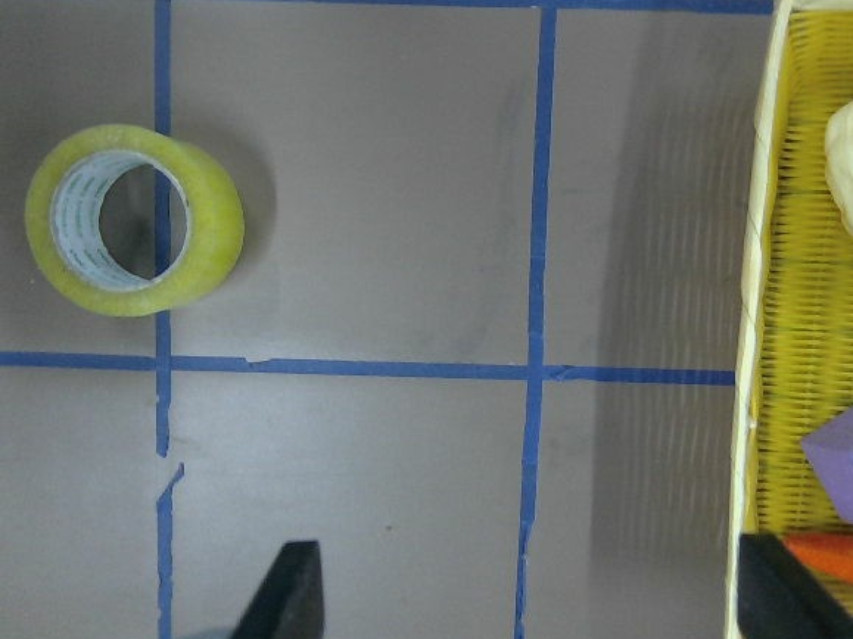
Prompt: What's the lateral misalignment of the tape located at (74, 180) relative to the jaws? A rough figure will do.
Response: Best guess: 25 cm to the left.

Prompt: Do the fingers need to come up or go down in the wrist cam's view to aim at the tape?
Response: Up.

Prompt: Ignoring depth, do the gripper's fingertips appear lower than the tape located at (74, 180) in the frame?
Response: Yes.

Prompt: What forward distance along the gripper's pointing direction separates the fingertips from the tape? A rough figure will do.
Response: Roughly 24 cm.

